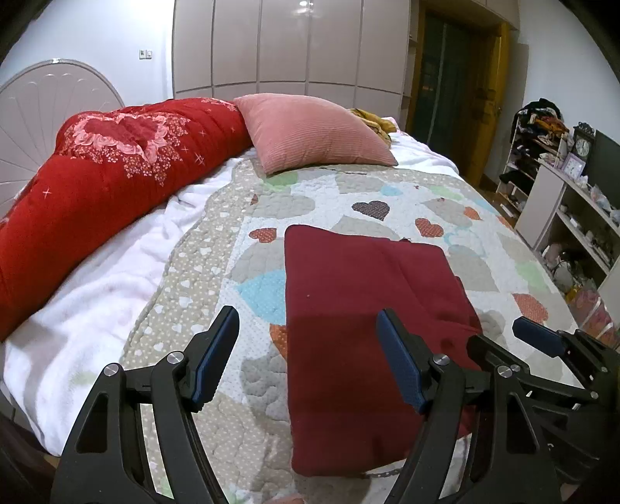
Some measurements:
Please give distance of the folded dark red garment at (364, 310) from the spot at pixel (495, 281).
Options: 0.137 m | 0.290 m | 0.064 m
Answer: 0.290 m
The folded dark red garment at (364, 310) and the spot at pixel (261, 332): which is further from the camera?
Options: the folded dark red garment at (364, 310) | the spot at pixel (261, 332)
Answer: the spot at pixel (261, 332)
What's the length of the vector from the heart-patterned quilt at (388, 190) to the red floral duvet at (116, 175)?
Options: 0.562 m | 1.048 m
Answer: 0.562 m
What distance is the spot at pixel (124, 327) from the camera at?
Options: 0.223 m | 0.153 m
Answer: 0.223 m
